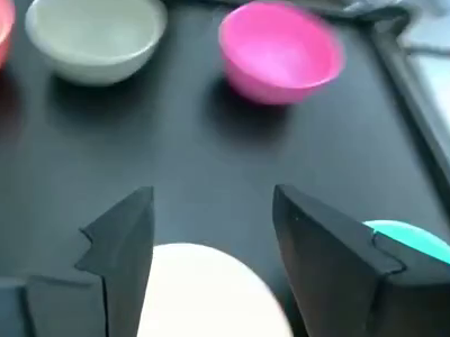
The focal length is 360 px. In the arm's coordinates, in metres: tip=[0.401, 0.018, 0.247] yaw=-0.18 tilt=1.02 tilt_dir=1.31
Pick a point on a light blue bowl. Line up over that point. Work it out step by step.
Light blue bowl: pixel (413, 236)
Where the gripper would land: below the image
Offset right in the image ~ 0.235 m
Offset up in the image ~ 0.078 m
Image right, in the arm's axes = (cos(yaw), sin(yaw)) = (cos(-0.18), sin(-0.18)) = (0.984, -0.179)
Image up, in the arm's axes = (-sin(yaw), cos(yaw)) = (0.179, 0.984)
Move = offset right * image right + offset up * image up = 0.235 * (0.984, -0.179) + 0.078 * (0.179, 0.984) = (0.245, 0.035) m
Target = tip + move = (0.401, 0.018) + (0.245, 0.035) = (0.646, 0.053) m
Length of the move = sqrt(0.245**2 + 0.035**2) = 0.247 m
Lined up already (within 0.02 m)? 0.247 >= 0.02, so no
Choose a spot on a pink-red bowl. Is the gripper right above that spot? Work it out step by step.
Pink-red bowl: pixel (278, 42)
Where the gripper would land: below the image
Offset right in the image ~ 0.156 m
Offset up in the image ~ 0.364 m
Image right, in the arm's axes = (cos(yaw), sin(yaw)) = (cos(-0.18), sin(-0.18)) = (0.984, -0.179)
Image up, in the arm's axes = (-sin(yaw), cos(yaw)) = (0.179, 0.984)
Move = offset right * image right + offset up * image up = 0.156 * (0.984, -0.179) + 0.364 * (0.179, 0.984) = (0.219, 0.330) m
Target = tip + move = (0.401, 0.018) + (0.219, 0.330) = (0.620, 0.348) m
Length of the move = sqrt(0.219**2 + 0.330**2) = 0.396 m
Lined up (within 0.02 m)? 0.396 >= 0.02, so no
